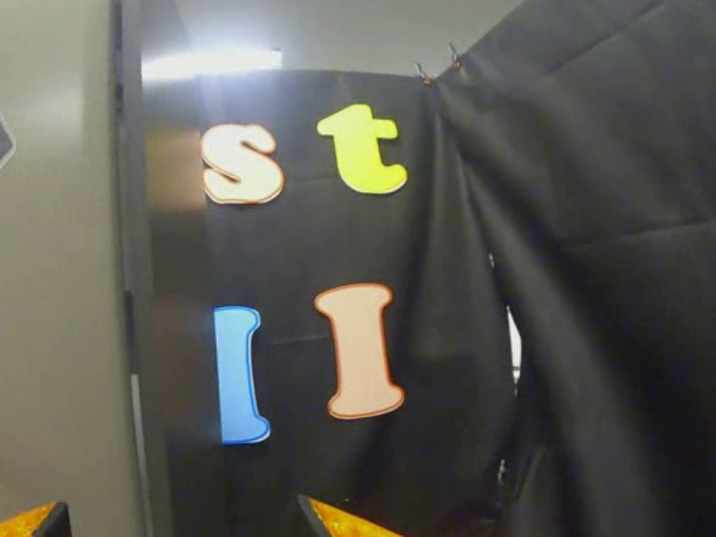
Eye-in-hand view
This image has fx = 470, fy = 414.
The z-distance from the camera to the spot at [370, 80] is 47.2 in.
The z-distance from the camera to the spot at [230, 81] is 42.7 in.
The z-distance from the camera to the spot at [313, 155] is 41.7 in.
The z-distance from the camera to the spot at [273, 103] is 42.9 in.
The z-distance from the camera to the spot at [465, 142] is 43.3 in.
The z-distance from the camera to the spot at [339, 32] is 48.1 in.
